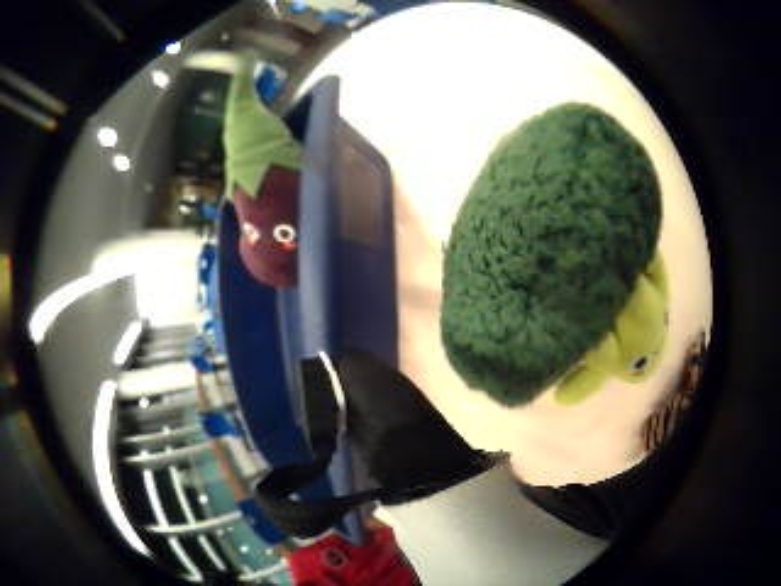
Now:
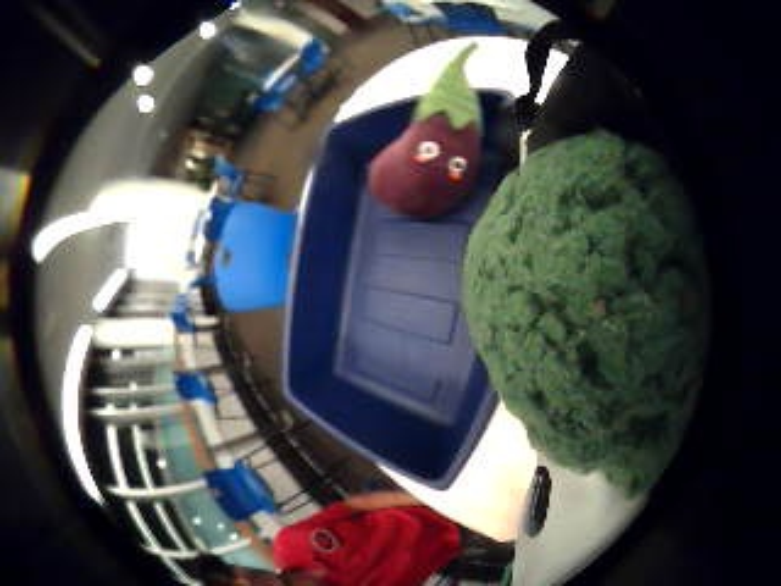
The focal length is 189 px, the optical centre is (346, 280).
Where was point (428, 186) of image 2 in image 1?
[266, 262]
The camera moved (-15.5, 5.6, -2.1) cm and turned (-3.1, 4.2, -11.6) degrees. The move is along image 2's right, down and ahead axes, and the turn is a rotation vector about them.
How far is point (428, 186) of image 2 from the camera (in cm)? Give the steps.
Match in image 1: (266, 262)
Lens distortion: too large to triangulate
Depth ~ 16.7 cm
